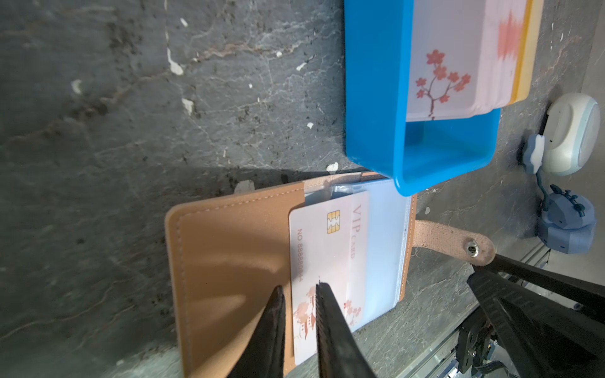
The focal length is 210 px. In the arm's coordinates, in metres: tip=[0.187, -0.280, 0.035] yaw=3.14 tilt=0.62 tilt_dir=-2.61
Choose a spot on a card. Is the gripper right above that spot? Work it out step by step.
Card: at (322, 230)
Where the gripper would land: (291, 287)
Gap right in the image ~ 0.019 m
Gap up in the image ~ 0.024 m
Image right, in the arm's axes = (cos(yaw), sin(yaw)) = (cos(3.14), sin(3.14)) = (-1.000, 0.002)
Image up, in the arm's axes = (-sin(yaw), cos(yaw)) = (-0.002, -1.000)
Move = gap right * image right + gap up * image up = 0.019 * (-1.000, 0.002) + 0.024 * (-0.002, -1.000) = (-0.019, -0.024) m
Goal = tip + move = (0.187, -0.280) + (-0.019, -0.024) = (0.168, -0.304) m
Length of the move = sqrt((-0.019)**2 + (-0.024)**2) = 0.031 m
Lined up (within 0.02 m)? 0.031 >= 0.02, so no
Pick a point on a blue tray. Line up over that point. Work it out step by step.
Blue tray: at (381, 38)
Where the gripper would land: (291, 287)
Gap right in the image ~ 0.031 m
Gap up in the image ~ 0.104 m
Image right, in the arm's axes = (cos(yaw), sin(yaw)) = (cos(3.14), sin(3.14)) = (-1.000, 0.002)
Image up, in the arm's axes = (-sin(yaw), cos(yaw)) = (-0.002, -1.000)
Move = gap right * image right + gap up * image up = 0.031 * (-1.000, 0.002) + 0.104 * (-0.002, -1.000) = (-0.031, -0.104) m
Goal = tip + move = (0.187, -0.280) + (-0.031, -0.104) = (0.156, -0.384) m
Length of the move = sqrt((-0.031)**2 + (-0.104)**2) = 0.109 m
Lined up already (within 0.02 m)? 0.109 >= 0.02, so no
